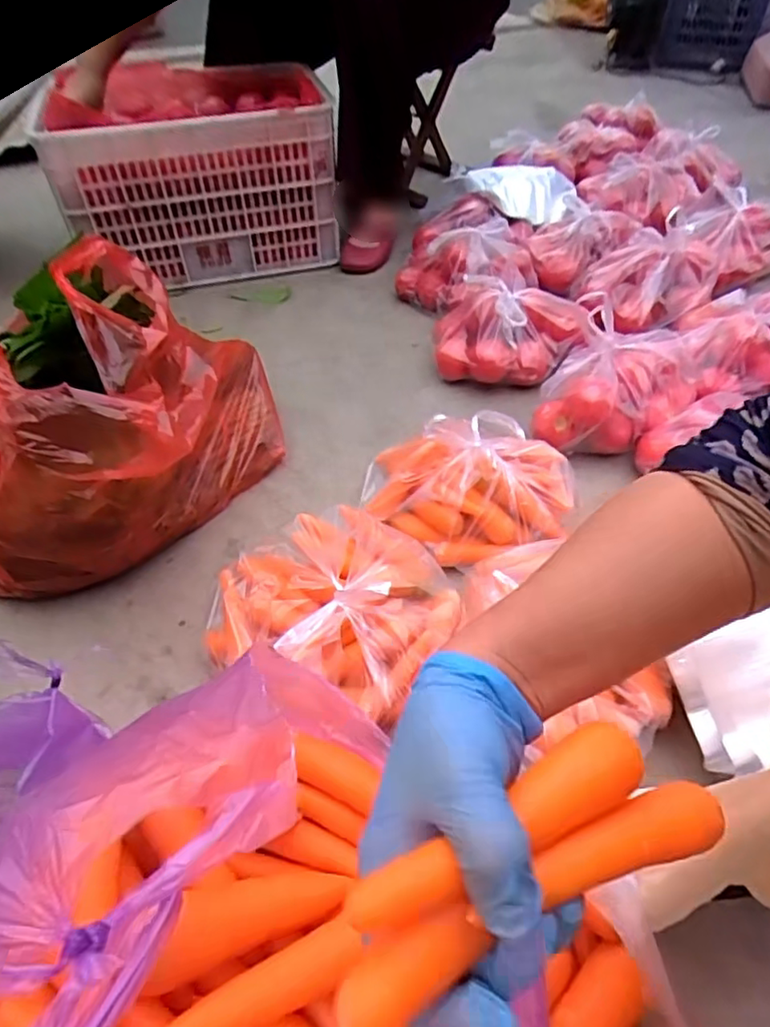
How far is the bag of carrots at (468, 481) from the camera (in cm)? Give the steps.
Endpoints: (362, 493), (575, 493)
Actual span ≈ 27.2 cm
Span in pixels = 575 - 362 = 213 px
Focal length ≈ 600 px
Depth = focal length · actual span / span in pixels = 600 · 27.2 / 213 = 76.6 cm
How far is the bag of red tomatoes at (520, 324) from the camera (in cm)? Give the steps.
Endpoints: (434, 330), (587, 330)
Actual span ≈ 25.8 cm
Span in pixels = 587 - 434 = 153 px
Depth = focal length · actual span / span in pixels = 600 · 25.8 / 153 = 101.2 cm
